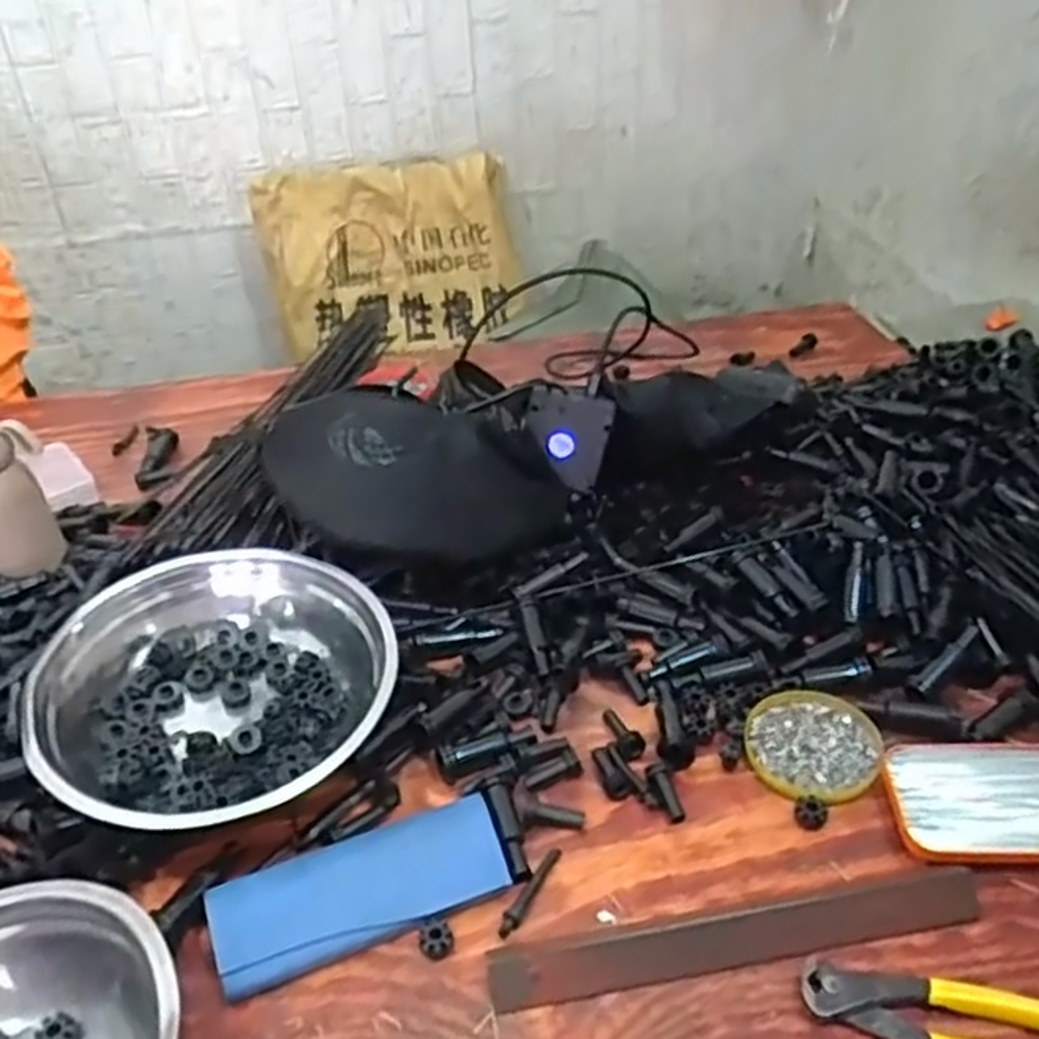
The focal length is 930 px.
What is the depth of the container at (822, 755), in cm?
59.6
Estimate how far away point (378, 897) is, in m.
0.507
